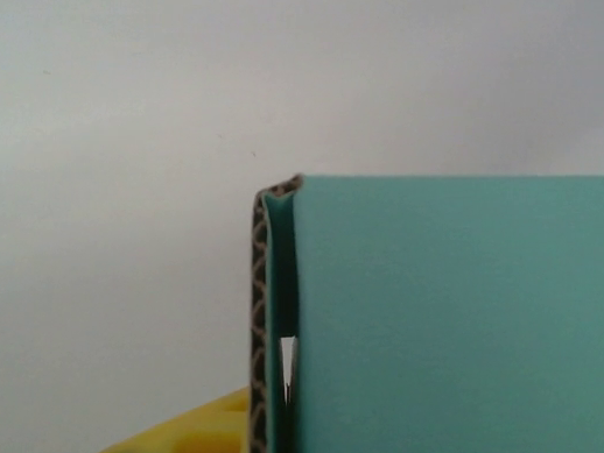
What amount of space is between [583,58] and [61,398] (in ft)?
1.491

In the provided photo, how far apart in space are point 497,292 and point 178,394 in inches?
4.47

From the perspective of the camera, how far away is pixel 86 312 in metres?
0.153

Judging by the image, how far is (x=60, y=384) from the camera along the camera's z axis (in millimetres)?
137

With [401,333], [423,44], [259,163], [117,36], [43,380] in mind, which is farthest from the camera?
[423,44]

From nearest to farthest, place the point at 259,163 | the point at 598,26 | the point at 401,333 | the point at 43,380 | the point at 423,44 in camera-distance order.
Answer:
the point at 401,333 < the point at 43,380 < the point at 259,163 < the point at 423,44 < the point at 598,26

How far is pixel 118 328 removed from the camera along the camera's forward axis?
0.502ft

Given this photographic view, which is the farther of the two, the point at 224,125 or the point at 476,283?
the point at 224,125

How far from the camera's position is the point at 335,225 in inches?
2.79

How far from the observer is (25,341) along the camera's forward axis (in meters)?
0.142

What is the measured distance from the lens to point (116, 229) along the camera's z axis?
0.177 metres

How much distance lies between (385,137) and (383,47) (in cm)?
10.2

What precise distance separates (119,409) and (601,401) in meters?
0.128

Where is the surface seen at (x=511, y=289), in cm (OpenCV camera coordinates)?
(3.0, 0.9, 6.6)

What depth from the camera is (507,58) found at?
0.365 meters

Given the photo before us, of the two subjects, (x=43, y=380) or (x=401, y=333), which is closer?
(x=401, y=333)

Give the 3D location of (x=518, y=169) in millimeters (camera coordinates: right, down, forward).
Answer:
(126, -33, 274)

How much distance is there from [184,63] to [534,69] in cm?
27.0

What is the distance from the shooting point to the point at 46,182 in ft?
0.600

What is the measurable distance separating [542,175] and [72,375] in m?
0.265

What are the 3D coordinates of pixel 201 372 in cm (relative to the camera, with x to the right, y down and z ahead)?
(-3.4, 4.9, 15.1)

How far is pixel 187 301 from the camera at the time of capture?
0.547ft
